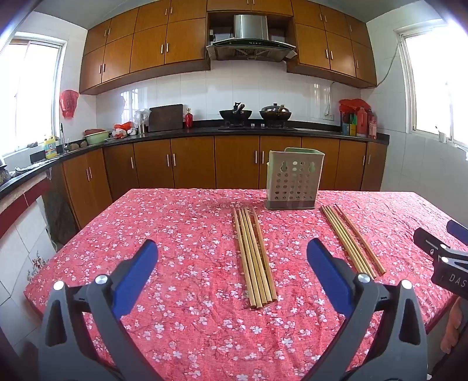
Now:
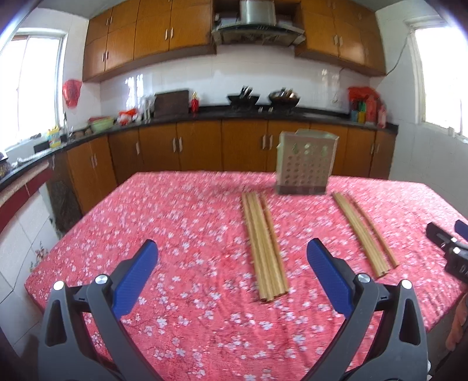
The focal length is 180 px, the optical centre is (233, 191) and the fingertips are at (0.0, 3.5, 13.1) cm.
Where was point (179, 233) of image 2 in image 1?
[174, 246]
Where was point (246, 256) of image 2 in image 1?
[237, 268]
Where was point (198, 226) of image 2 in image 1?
[192, 240]
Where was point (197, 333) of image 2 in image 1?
[193, 337]
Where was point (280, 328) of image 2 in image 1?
[269, 333]
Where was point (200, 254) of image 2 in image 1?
[194, 266]
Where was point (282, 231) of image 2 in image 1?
[272, 243]
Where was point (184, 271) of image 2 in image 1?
[180, 281]
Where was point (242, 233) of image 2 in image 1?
[233, 246]
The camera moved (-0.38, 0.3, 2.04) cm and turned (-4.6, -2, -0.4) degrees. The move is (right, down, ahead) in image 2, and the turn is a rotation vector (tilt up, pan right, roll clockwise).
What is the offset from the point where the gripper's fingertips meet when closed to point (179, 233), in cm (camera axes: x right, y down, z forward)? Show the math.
In image 1: (174, 246)
Lens distortion: small
Corrected for the turn = (174, 246) rotated by (4.6, 2, 0.4) degrees = (182, 230)
Shift in x = 182 − 179 = 3 px, too small to triangulate
Depth ≈ 28.6 cm
Right of the camera ≈ -9.0 cm
Down from the camera ≈ 7.0 cm
Offset = (right, down, depth) − fingertips = (-9.0, 7.0, 28.6) − (0.0, 3.5, 13.1) = (-9.0, 3.5, 15.5) cm
If I closed now, would that point be between the fingertips? no
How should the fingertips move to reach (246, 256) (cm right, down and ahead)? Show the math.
In image 1: (237, 268)
Lens distortion: small
Corrected for the turn = (237, 268) rotated by (4.6, 2, 0.4) degrees = (243, 252)
Shift in y = 252 − 256 = -4 px, too small to triangulate
Depth ≈ 24.1 cm
Right of the camera ≈ 1.9 cm
Down from the camera ≈ 9.2 cm
Offset = (right, down, depth) − fingertips = (1.9, 9.2, 24.1) − (0.0, 3.5, 13.1) = (1.9, 5.7, 11.0) cm
If I closed now, would that point be between the fingertips? no
